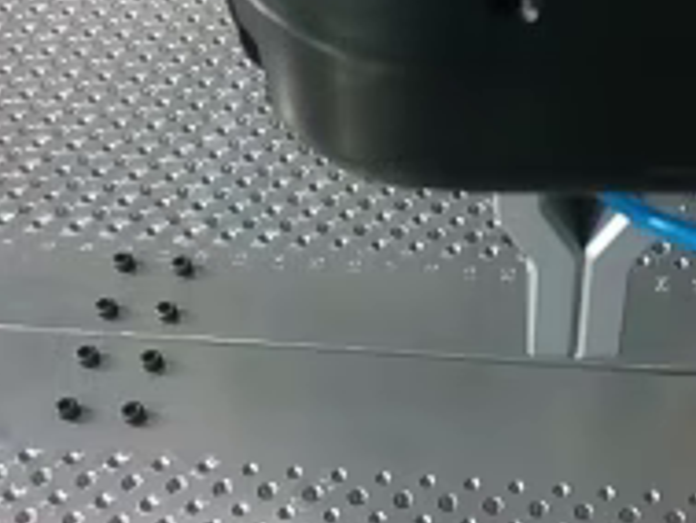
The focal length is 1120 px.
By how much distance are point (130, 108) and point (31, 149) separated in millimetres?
60

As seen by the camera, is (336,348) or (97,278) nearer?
(336,348)

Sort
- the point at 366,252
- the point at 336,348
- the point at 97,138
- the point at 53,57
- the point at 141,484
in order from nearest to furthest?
the point at 141,484 < the point at 336,348 < the point at 366,252 < the point at 97,138 < the point at 53,57

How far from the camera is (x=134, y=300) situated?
1.911 feet

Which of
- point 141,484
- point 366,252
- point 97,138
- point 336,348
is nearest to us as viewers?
point 141,484

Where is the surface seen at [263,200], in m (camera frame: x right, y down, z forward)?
(-0.046, -0.033, 0.623)

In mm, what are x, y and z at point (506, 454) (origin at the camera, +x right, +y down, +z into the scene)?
(72, 88, 504)

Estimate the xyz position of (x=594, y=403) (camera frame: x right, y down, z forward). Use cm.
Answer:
(11.6, 6.7, 51.7)

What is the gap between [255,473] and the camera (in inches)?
20.03

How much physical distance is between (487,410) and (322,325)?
0.317 feet

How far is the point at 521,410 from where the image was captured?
1.699 feet

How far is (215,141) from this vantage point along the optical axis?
0.657 metres

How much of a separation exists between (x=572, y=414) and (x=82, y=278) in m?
0.259

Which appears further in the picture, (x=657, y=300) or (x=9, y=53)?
(x=9, y=53)

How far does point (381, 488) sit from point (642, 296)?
6.65 inches

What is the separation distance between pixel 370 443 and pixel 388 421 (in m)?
0.014

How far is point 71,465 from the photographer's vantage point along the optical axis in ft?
1.706

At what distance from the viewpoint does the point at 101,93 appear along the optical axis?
0.691 metres

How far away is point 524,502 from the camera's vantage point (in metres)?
0.487

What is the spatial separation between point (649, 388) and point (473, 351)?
0.286 feet

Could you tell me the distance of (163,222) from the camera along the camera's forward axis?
2.023 feet

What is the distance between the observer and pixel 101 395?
544 mm

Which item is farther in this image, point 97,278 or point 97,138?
point 97,138
